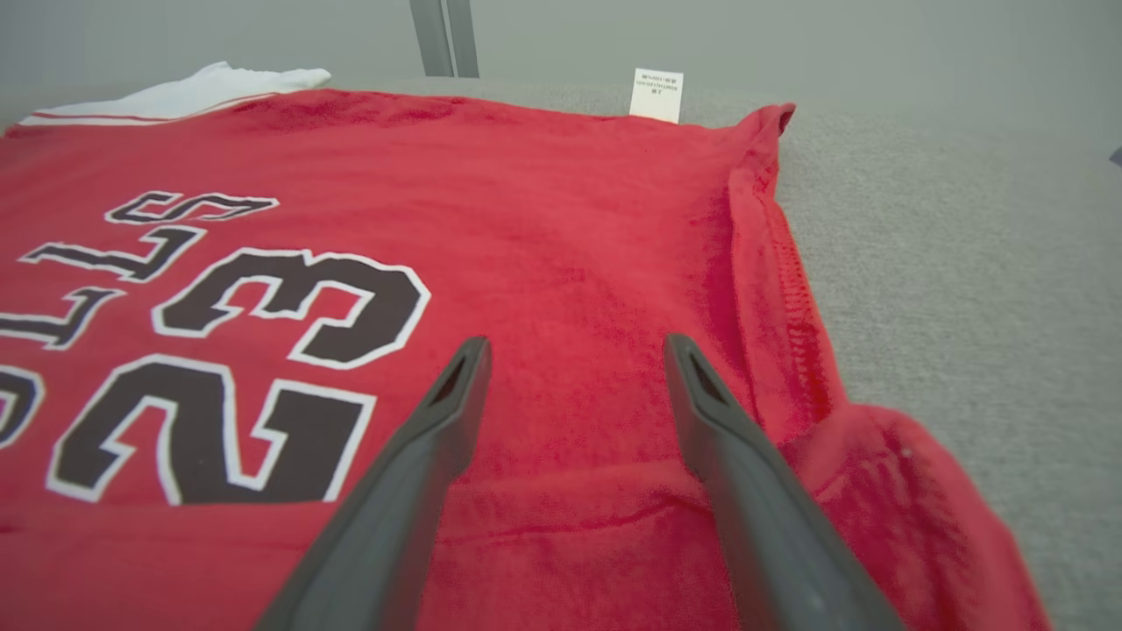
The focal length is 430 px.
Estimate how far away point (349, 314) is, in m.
0.133
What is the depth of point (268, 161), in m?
0.200
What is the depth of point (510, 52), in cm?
57.6
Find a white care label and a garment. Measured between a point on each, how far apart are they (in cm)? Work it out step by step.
White care label: pixel (656, 93), depth ≈ 22.5 cm
Garment: pixel (368, 226), depth ≈ 16.3 cm
Gap in the image plane ≈ 14.8 cm
Depth gap = 22.5 - 16.3 = 6.2 cm
Straight-line distance = √(gap in the image plane² + depth gap²) = √(14.8² + 6.2²) = 16.0 cm
